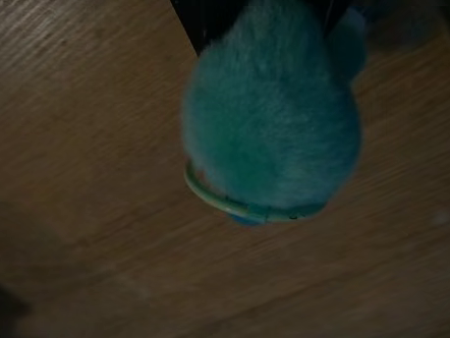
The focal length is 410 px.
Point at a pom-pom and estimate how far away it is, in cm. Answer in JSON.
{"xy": [272, 130], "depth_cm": 7.8}
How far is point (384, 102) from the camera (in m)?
0.200
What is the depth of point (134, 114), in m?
0.223
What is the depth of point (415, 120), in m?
0.204
